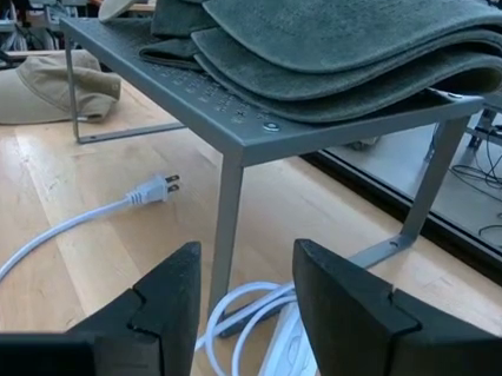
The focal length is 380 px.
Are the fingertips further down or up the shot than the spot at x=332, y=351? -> Up.
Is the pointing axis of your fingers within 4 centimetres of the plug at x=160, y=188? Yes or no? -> No.
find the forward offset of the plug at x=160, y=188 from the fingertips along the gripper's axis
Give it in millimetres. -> 242 millimetres.
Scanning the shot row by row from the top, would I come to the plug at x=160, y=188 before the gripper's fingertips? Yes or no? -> Yes.
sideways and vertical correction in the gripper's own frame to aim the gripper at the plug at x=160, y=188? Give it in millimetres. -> Left by 57 millimetres, down by 67 millimetres.
